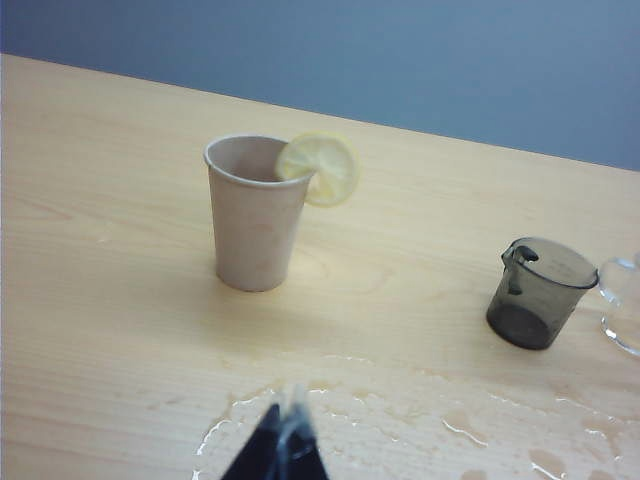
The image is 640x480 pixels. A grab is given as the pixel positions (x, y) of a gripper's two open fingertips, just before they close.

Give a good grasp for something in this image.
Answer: [[482, 267], [595, 321]]

